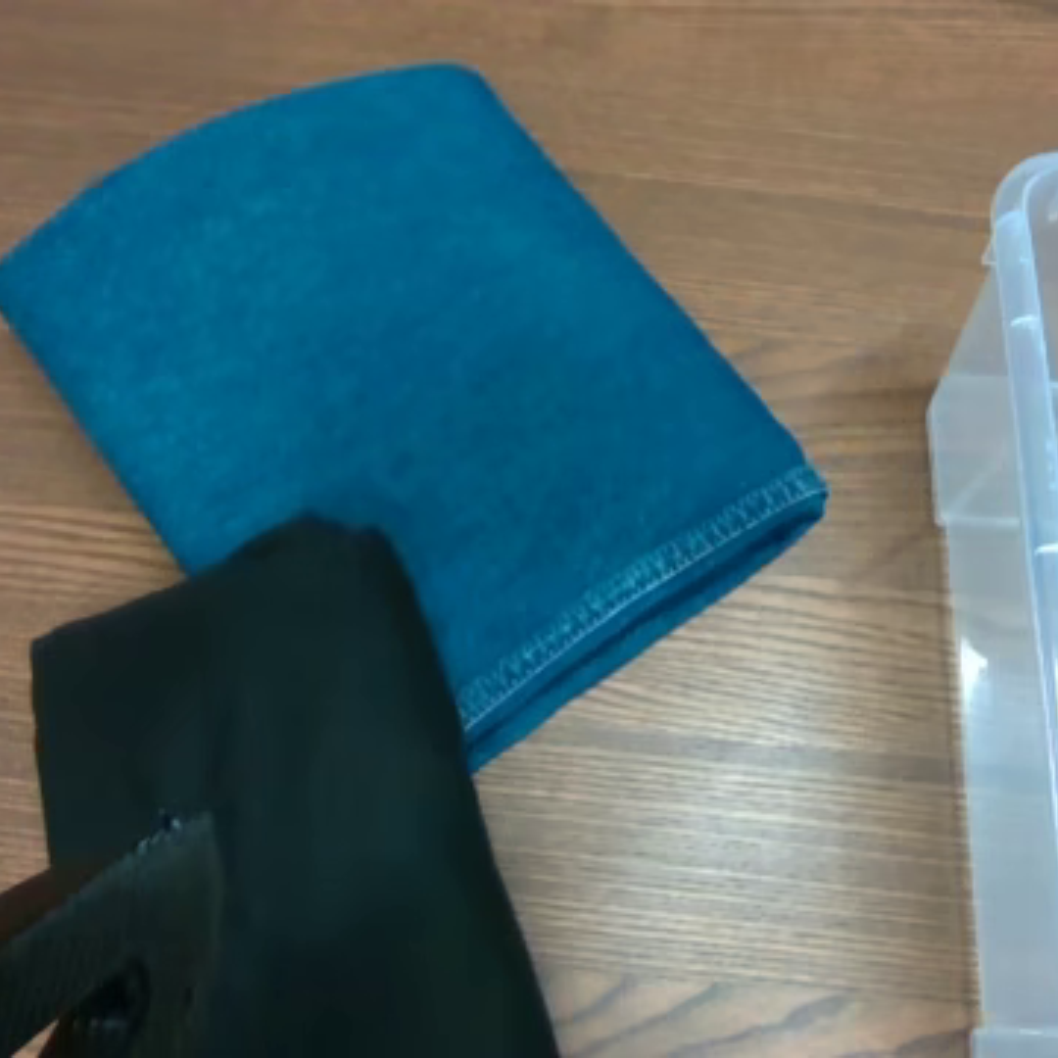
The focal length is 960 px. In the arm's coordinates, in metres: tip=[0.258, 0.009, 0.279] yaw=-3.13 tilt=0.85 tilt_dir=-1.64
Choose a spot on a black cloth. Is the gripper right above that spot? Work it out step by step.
Black cloth: at (239, 700)
Where the gripper would land: (595, 907)
Gap right in the picture: about -0.118 m
Gap up in the picture: about 0.059 m
Picture right, in the arm's axes = (cos(yaw), sin(yaw)) = (cos(-3.13), sin(-3.13)) = (-1.000, -0.012)
Picture up, in the arm's axes = (-sin(yaw), cos(yaw)) = (0.012, -1.000)
Move = gap right * picture right + gap up * picture up = -0.118 * (-1.000, -0.012) + 0.059 * (0.012, -1.000) = (0.119, -0.058) m
Goal = tip + move = (0.258, 0.009) + (0.119, -0.058) = (0.377, -0.049) m
Length of the move = sqrt(0.119^2 + (-0.058)^2) = 0.132 m
Lined up (within 0.02 m)? 0.132 >= 0.02, so no
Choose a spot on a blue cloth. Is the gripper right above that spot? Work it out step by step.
Blue cloth: at (336, 312)
Where the gripper would land: (595, 907)
Gap right in the picture: about -0.116 m
Gap up in the picture: about 0.223 m
Picture right, in the arm's axes = (cos(yaw), sin(yaw)) = (cos(-3.13), sin(-3.13)) = (-1.000, -0.012)
Picture up, in the arm's axes = (-sin(yaw), cos(yaw)) = (0.012, -1.000)
Move = gap right * picture right + gap up * picture up = -0.116 * (-1.000, -0.012) + 0.223 * (0.012, -1.000) = (0.119, -0.222) m
Goal = tip + move = (0.258, 0.009) + (0.119, -0.222) = (0.377, -0.213) m
Length of the move = sqrt(0.119^2 + (-0.222)^2) = 0.252 m
Lined up (within 0.02 m)? 0.252 >= 0.02, so no
